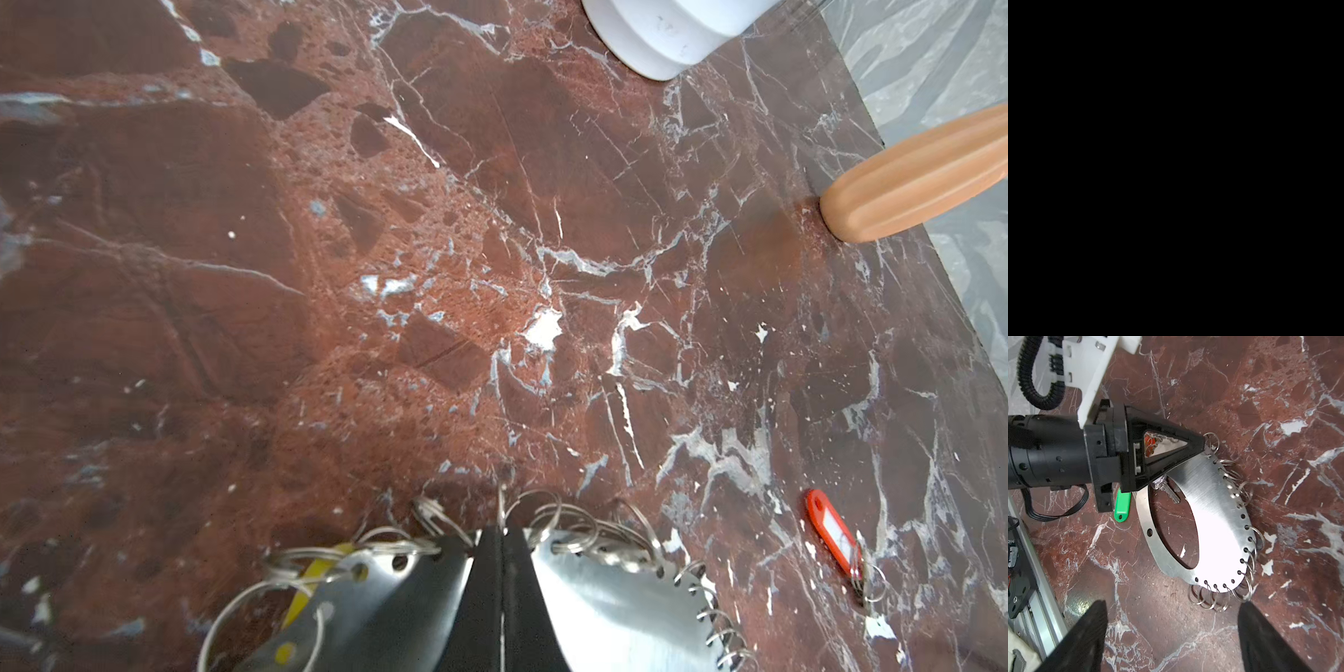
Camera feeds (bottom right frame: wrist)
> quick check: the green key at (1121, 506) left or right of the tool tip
left
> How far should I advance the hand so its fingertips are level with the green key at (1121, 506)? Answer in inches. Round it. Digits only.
7
